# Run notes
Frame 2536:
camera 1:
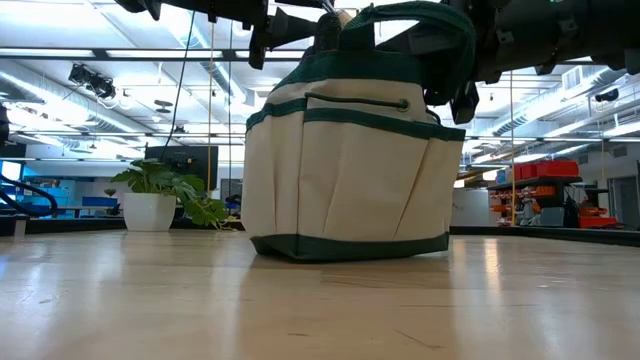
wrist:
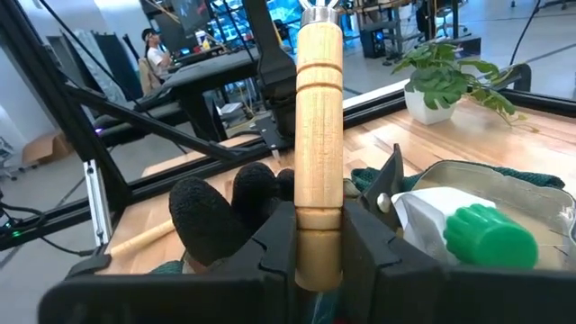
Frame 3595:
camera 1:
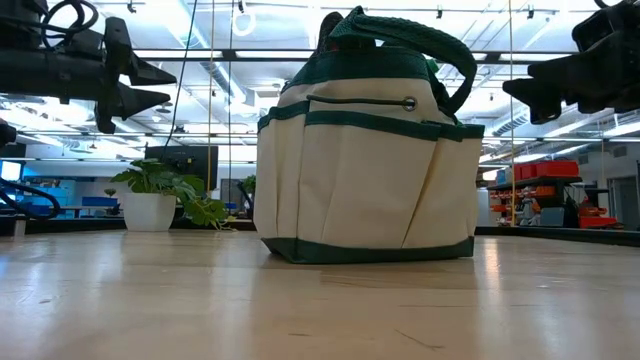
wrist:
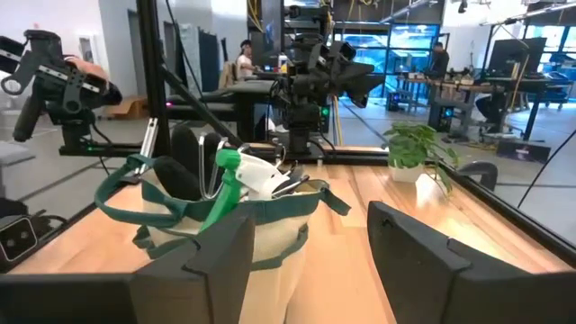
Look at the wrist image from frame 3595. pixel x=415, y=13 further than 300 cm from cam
yes
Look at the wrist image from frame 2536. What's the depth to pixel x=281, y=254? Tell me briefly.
It's about 7 cm away.
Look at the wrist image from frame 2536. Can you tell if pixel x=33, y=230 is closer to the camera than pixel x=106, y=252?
no
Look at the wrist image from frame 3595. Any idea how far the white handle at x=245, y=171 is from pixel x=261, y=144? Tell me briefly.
Just about 66 cm.
